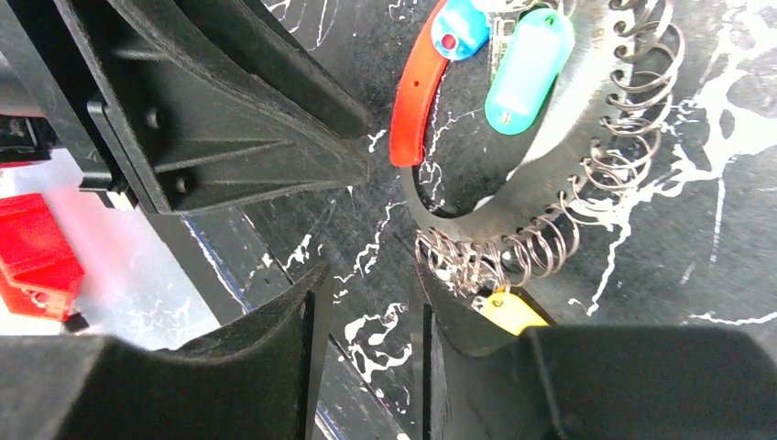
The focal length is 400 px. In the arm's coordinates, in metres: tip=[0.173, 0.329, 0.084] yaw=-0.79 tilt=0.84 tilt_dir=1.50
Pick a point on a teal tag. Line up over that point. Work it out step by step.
Teal tag: pixel (538, 52)
Spot straight below the gripper: (445, 230)
Offset right in the picture ≈ 0.038 m
Offset up in the picture ≈ 0.079 m
Picture right, in the arm's axes = (cos(yaw), sin(yaw)) = (cos(-0.79), sin(-0.79)) = (0.704, -0.710)
Picture up, in the arm's axes = (-sin(yaw), cos(yaw)) = (0.710, 0.704)
Move = offset right · picture right + offset up · picture up = 0.038 · (0.704, -0.710) + 0.079 · (0.710, 0.704) = (0.083, 0.029) m
New position = tip + move = (0.173, 0.329) + (0.083, 0.029) = (0.256, 0.358) m
Distance to move = √(0.083² + 0.029²) = 0.088 m
Already lined up (within 0.02 m)? 0.088 ≥ 0.02, so no
